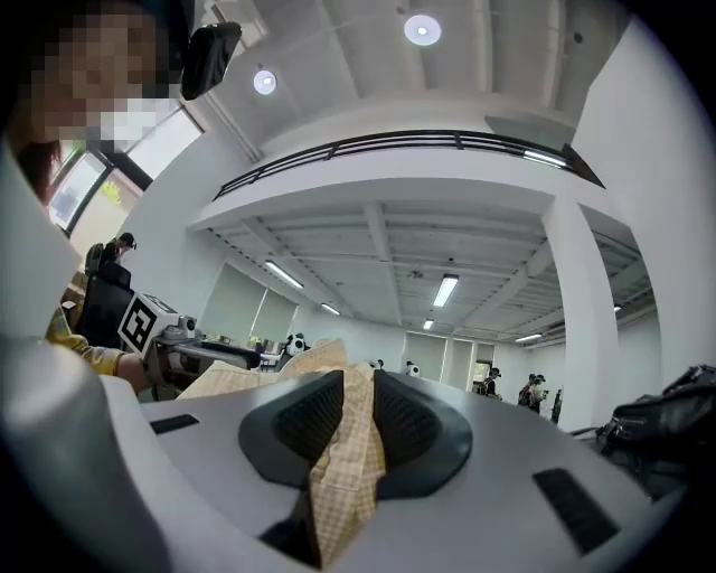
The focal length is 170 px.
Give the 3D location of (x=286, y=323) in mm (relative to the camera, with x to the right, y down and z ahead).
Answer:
(-2862, 1397, 6318)

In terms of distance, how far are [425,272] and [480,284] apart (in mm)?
964

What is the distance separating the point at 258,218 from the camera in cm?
226.7

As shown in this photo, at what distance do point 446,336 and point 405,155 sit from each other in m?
5.815

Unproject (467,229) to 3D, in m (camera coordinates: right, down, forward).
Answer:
(1.134, -0.619, 1.557)

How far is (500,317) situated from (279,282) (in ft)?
21.312

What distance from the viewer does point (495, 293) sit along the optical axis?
8.168 feet

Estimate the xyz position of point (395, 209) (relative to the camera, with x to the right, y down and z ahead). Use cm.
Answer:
(36.8, -80.5, 161.5)

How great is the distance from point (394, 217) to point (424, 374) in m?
5.416

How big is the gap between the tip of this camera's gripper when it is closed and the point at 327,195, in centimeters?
150.4

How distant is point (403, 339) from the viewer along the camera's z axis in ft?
17.922

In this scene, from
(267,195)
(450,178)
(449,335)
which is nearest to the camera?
(450,178)

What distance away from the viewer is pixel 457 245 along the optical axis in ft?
5.950

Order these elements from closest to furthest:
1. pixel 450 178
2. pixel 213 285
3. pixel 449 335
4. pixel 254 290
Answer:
pixel 450 178 → pixel 213 285 → pixel 254 290 → pixel 449 335

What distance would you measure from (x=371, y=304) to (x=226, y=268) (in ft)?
13.452

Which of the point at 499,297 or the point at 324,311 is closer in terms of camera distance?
the point at 499,297

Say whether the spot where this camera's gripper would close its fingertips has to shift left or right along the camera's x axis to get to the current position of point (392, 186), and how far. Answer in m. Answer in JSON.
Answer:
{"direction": "right", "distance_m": 0.244}

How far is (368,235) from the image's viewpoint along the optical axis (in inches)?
83.92

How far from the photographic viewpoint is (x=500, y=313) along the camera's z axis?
126.36 inches

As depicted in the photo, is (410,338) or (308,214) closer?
(308,214)

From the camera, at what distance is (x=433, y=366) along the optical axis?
5.248m

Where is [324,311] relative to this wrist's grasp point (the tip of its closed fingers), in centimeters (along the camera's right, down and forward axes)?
(-131.7, 83.4, 629.5)

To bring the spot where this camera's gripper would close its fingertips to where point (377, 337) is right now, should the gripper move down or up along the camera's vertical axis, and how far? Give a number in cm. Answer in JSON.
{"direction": "down", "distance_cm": 162.2}

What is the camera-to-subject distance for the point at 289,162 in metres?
2.102

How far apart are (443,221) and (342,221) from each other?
3.766ft

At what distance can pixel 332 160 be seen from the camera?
4.560ft

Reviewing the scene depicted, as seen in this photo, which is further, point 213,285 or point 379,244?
point 213,285
